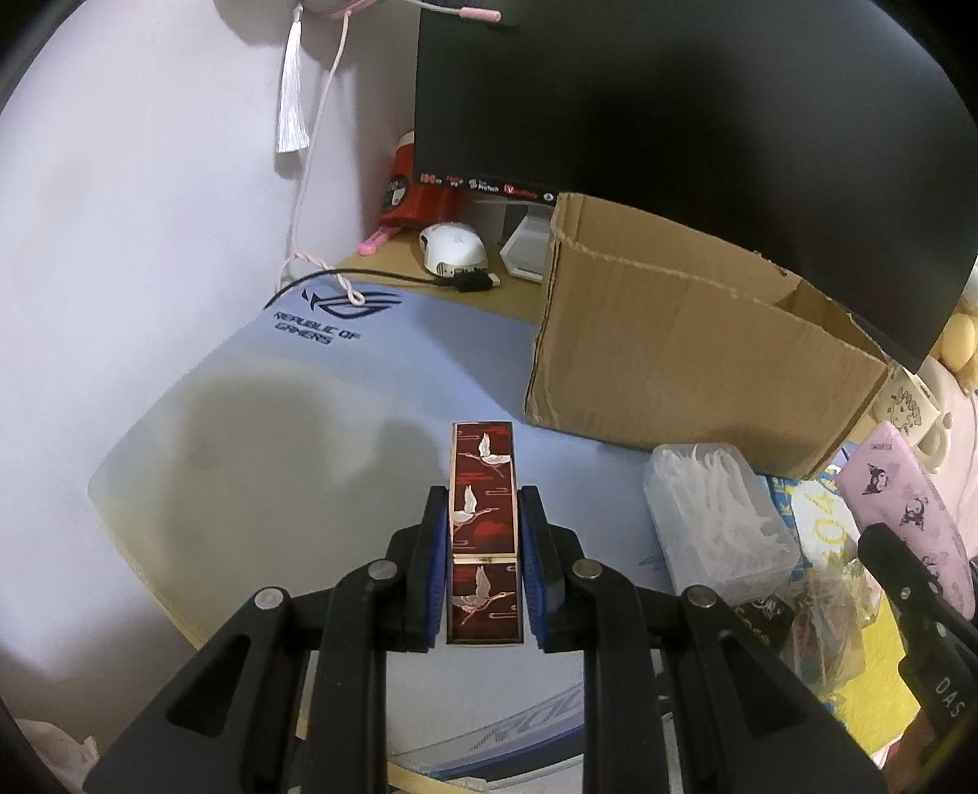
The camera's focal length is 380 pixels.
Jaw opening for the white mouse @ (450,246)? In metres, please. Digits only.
0.058

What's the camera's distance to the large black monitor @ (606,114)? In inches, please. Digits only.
8.3

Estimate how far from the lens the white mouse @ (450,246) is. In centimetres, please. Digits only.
34.1

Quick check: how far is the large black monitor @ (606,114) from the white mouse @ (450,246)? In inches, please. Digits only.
7.5

